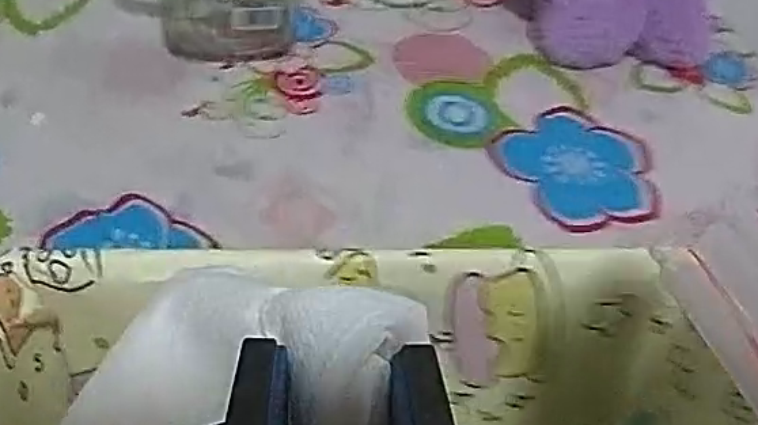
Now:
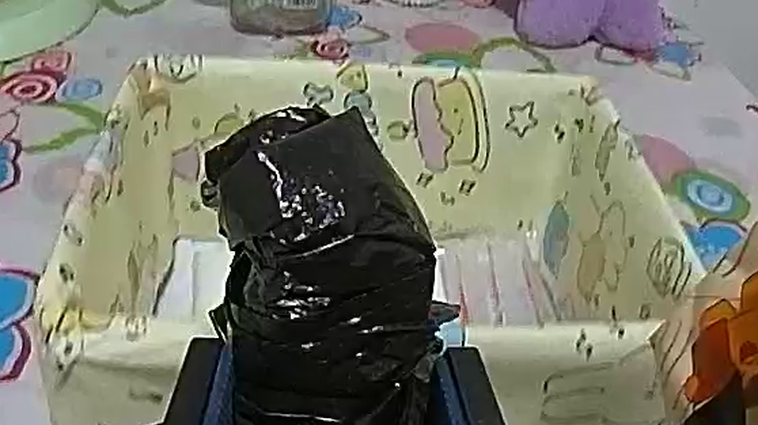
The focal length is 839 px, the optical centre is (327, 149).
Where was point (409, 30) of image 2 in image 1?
[397, 47]
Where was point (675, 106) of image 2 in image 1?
[732, 153]
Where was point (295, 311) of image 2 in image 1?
moved
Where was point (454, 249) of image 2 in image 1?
out of view
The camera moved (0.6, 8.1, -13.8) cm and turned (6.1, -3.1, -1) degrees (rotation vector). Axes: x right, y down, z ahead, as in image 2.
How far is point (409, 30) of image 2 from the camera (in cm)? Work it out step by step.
Match in image 1: (397, 47)
Lens distortion: small
Without the rotation = (397, 47) rotated by (-6.1, 3.1, 1) degrees = (443, 138)
Disparity in y = 138 - 30 = 108 px
Pixels from centre = 138 - 149 = -11 px
Depth = (focal length * move down - pixels from centre * move ahead) / disparity = (839 * 8.1 - (-11) * (-13.8)) / 108 = (6795.9 - 151.8) / 108 = 6644.1 / 108 = 61.5 cm
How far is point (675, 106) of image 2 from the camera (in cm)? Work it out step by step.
Match in image 1: (732, 153)
Lens distortion: too large to triangulate
Depth by eye ≈ 53.2 cm
